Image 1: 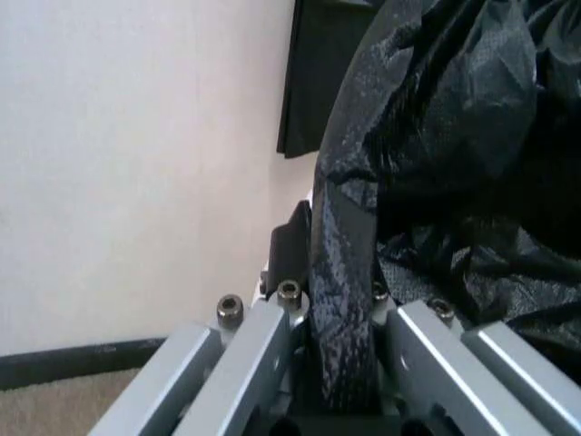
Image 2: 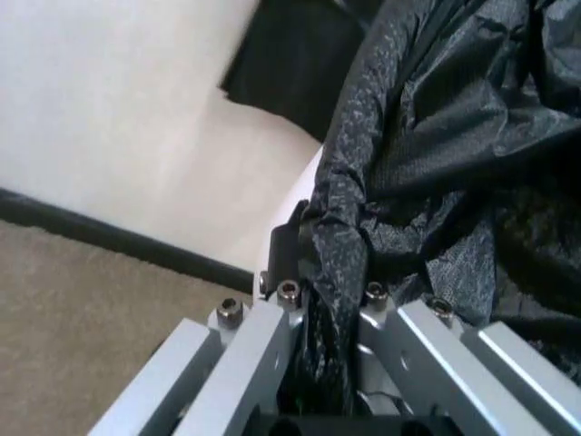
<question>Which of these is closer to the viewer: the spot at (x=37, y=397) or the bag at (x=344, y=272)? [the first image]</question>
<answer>Of the spot at (x=37, y=397) and the bag at (x=344, y=272), nearest the camera position is the bag at (x=344, y=272).</answer>
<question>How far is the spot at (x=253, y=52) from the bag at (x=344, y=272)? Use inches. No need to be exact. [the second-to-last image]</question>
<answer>As the crow flies, the spot at (x=253, y=52) to the bag at (x=344, y=272) is 11 in.</answer>
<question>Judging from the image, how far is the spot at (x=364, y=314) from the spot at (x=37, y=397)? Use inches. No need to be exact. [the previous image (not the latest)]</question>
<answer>Between the spot at (x=364, y=314) and the spot at (x=37, y=397), the distance is 24 in.</answer>
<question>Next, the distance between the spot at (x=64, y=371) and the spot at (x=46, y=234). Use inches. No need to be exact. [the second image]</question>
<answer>distance from the spot at (x=64, y=371) to the spot at (x=46, y=234) is roughly 7 in</answer>
